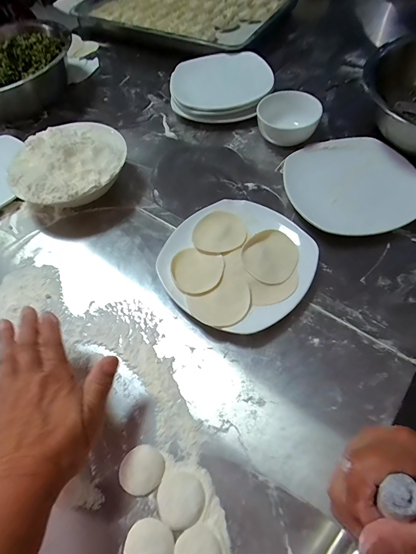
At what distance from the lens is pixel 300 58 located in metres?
0.681

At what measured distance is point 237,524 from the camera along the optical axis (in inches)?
10.82

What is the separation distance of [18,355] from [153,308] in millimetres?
148

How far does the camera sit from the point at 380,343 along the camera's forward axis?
1.135ft

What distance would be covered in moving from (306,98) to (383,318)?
0.373 m

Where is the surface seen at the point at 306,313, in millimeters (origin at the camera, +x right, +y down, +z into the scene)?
(115, 43, 369)

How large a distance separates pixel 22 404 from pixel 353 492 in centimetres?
25.3

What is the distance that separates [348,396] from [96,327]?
291 millimetres

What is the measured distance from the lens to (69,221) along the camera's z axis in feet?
1.553

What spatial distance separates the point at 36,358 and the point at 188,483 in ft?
0.584

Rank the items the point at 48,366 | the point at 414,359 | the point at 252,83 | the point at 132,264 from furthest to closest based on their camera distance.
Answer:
the point at 252,83 → the point at 132,264 → the point at 414,359 → the point at 48,366

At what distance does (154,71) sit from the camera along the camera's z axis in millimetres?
680

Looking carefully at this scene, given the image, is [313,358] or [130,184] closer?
[313,358]

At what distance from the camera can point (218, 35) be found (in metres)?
0.746

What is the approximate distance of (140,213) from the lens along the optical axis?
47.0 centimetres

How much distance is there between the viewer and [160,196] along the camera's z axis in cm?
48.7

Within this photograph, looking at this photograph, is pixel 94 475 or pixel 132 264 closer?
pixel 94 475

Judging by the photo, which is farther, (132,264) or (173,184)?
(173,184)

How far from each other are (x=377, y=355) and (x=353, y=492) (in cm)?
17.7

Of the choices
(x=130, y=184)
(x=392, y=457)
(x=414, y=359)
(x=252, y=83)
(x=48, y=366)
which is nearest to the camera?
(x=392, y=457)

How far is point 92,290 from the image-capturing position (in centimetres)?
40.8

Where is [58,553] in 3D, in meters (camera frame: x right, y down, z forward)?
(-0.130, 0.240, 0.274)

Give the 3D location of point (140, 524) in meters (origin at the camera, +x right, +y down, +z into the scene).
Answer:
(-0.058, 0.213, 0.272)
